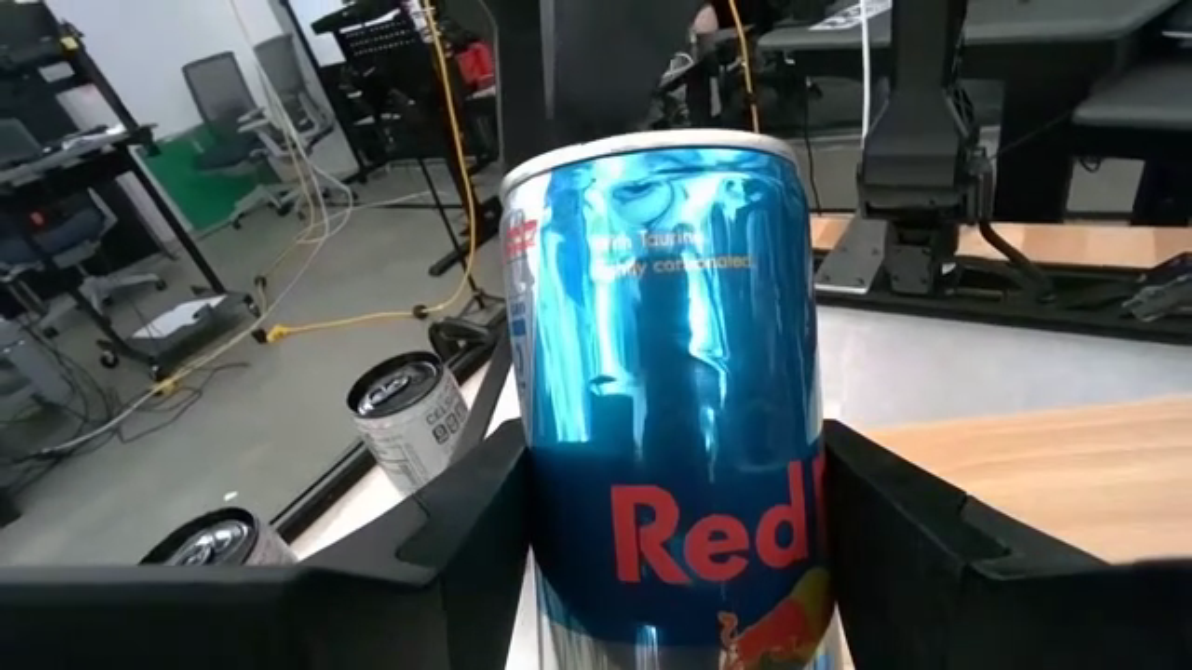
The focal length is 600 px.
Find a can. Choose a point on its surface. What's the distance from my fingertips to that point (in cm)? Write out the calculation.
Where the fingertips would meet: pixel (657, 445), depth: about 11.0 cm
Can: pixel (656, 224), depth: about 8.2 cm
Forward = object depth - fingertip depth = 8.2 - 11.0 = -2.8 cm
Right of the fingertips: about -0.3 cm
Down from the fingertips: about -3.5 cm
Total distance = sqrt(forward^2 + right^2 + down^2) = sqrt((-2.8)^2 + (-0.3)^2 + (-3.5)^2) = 4.5 cm
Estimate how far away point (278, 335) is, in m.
2.966
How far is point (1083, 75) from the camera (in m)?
0.612
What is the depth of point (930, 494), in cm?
7.5
